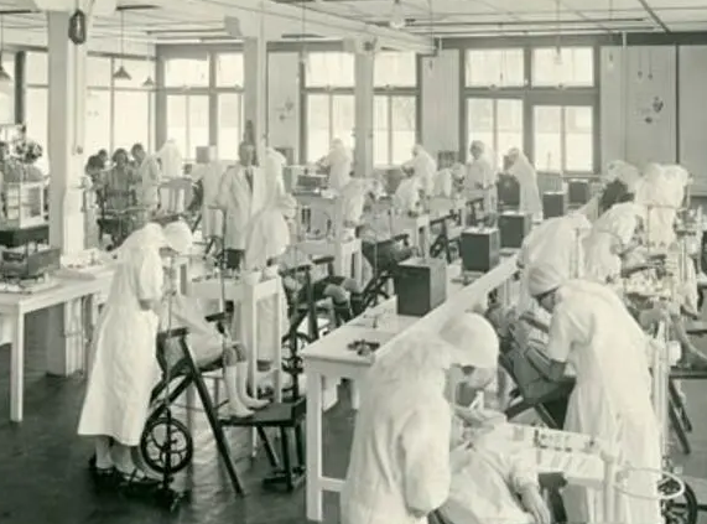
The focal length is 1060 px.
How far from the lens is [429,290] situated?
17.5ft

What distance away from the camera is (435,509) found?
3.05m

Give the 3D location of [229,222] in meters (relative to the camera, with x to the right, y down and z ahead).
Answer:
(-1.10, -0.35, 9.38)

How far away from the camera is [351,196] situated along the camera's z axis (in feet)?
31.8

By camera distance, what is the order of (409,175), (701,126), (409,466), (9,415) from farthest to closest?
(701,126)
(409,175)
(9,415)
(409,466)

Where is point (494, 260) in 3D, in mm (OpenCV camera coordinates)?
(904, -8, 6771)

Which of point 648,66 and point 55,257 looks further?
point 648,66

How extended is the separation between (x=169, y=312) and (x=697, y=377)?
2833 mm

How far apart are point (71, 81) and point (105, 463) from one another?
311cm

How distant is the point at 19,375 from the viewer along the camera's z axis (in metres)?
6.28

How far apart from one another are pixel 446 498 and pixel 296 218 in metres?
6.96

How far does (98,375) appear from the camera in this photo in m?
5.27

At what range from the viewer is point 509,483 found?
3.32m

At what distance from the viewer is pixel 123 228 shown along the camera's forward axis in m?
11.7

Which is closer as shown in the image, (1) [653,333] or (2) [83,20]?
(1) [653,333]

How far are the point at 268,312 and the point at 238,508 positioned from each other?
6.84 ft

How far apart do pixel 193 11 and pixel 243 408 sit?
494 centimetres

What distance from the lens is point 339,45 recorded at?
55.7 ft

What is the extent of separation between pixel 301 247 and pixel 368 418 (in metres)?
6.39

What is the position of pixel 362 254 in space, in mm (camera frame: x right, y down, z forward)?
(77, -66, 9422)

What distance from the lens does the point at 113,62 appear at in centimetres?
1759

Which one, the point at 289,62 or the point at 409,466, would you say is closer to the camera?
the point at 409,466

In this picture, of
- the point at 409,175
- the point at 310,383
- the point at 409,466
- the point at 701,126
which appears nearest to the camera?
the point at 409,466
